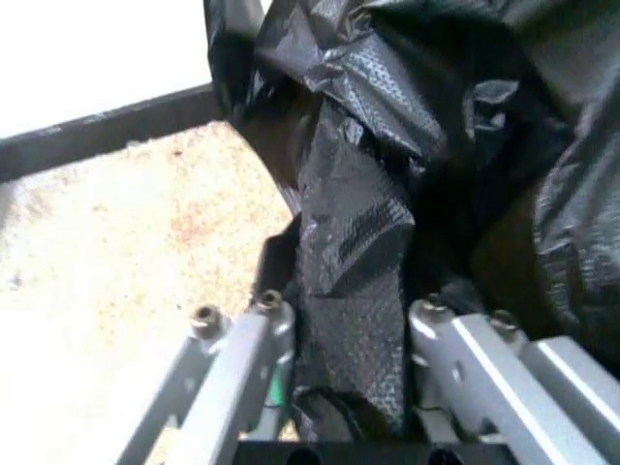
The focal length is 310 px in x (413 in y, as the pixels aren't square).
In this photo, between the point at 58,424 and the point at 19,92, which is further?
the point at 19,92

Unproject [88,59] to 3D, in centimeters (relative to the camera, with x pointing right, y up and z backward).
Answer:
(-27.1, 16.5, -37.8)

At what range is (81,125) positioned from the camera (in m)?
0.424

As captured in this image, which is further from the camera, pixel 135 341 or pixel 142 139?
pixel 142 139

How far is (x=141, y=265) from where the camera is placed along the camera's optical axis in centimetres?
38.2

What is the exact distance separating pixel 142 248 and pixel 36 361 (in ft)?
0.472

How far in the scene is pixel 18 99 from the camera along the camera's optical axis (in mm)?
394

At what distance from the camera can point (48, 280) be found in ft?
1.273

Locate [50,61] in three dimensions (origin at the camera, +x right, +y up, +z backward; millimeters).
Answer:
(-312, 160, -371)

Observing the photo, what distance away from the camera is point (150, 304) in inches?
14.28

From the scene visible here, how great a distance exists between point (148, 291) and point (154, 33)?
230 mm

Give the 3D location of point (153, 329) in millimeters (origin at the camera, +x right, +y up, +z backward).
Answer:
(-175, -77, -351)

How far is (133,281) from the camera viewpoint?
37.7cm

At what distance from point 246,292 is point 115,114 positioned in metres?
0.269

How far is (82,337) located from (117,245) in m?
0.089

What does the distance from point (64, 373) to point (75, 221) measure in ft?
0.506

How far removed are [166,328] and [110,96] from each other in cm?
25.1

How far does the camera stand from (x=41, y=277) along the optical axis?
0.390 m

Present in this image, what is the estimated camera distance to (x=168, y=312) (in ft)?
1.171

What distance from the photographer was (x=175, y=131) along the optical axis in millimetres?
451

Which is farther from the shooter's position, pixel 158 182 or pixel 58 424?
pixel 158 182
